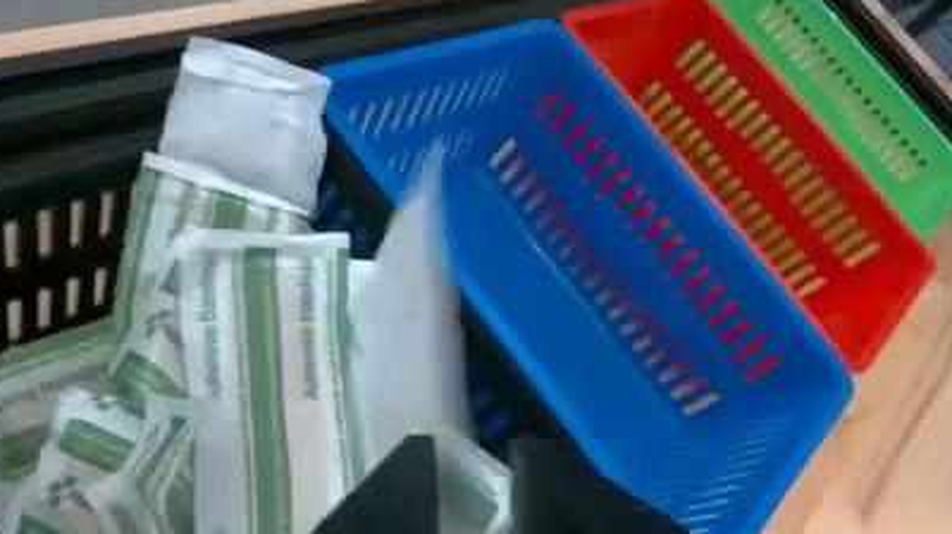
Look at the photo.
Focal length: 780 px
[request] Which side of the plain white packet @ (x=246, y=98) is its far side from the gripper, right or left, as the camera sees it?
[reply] left
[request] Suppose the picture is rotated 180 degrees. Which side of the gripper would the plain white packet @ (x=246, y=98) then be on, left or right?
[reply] right
